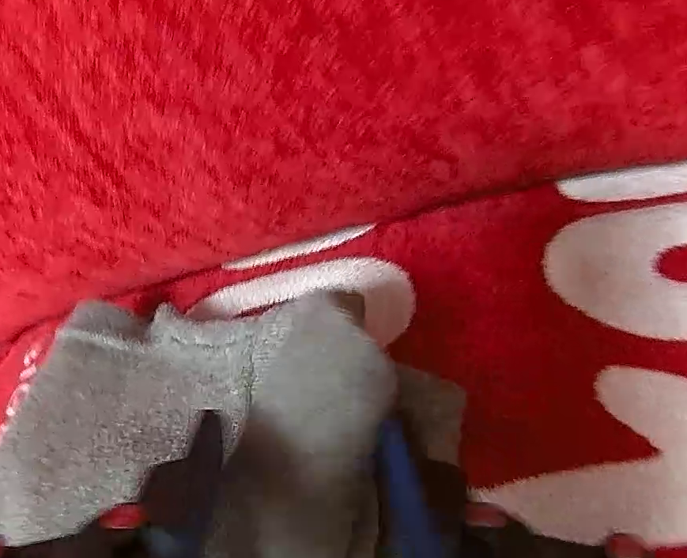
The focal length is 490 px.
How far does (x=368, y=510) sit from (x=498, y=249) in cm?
11.8

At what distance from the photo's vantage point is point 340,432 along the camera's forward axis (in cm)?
12.6

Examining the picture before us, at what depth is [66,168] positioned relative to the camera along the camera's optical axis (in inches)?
6.91

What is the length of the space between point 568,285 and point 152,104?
159mm

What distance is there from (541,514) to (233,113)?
157 millimetres

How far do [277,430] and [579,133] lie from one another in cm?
13.3

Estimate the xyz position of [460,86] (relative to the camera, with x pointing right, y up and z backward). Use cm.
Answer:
(3.5, 5.6, -13.2)

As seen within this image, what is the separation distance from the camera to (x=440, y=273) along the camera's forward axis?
0.199 metres

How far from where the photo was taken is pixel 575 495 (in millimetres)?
124

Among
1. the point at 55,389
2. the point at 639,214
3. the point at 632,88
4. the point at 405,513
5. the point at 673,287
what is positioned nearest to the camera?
the point at 405,513

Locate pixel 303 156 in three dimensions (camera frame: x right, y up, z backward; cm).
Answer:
(-1.3, 4.2, -16.3)

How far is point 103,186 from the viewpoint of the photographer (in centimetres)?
18.3

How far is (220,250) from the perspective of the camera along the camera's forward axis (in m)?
0.229

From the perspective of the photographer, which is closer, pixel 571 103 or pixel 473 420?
pixel 571 103

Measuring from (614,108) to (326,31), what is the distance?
91 mm

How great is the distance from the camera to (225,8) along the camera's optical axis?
12.0 centimetres

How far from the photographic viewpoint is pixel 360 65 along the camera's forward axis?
5.14 inches

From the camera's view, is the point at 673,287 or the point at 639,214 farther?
the point at 639,214

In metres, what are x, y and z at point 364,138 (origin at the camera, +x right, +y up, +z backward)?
(0.007, 0.045, -0.153)

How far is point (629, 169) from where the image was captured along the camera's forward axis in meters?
0.178

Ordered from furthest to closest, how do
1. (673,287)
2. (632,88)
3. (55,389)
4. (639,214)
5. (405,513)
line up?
(55,389), (639,214), (673,287), (632,88), (405,513)

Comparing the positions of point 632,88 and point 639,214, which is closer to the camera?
point 632,88

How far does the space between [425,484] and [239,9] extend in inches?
5.05
